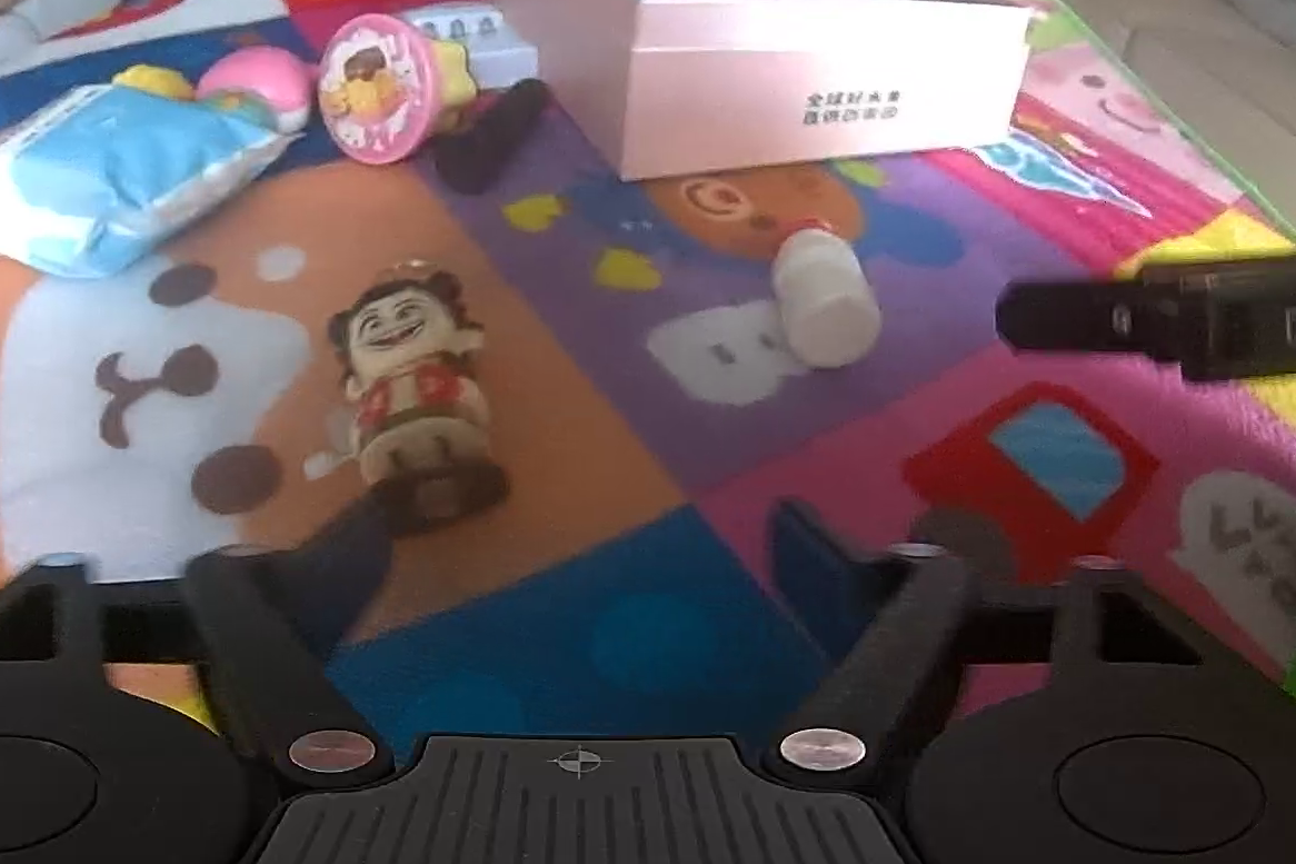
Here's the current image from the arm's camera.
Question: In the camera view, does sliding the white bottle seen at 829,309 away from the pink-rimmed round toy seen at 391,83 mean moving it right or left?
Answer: right

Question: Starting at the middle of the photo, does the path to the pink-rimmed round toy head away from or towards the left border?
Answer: towards

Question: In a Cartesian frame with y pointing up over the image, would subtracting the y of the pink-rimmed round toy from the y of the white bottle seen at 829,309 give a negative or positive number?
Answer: negative

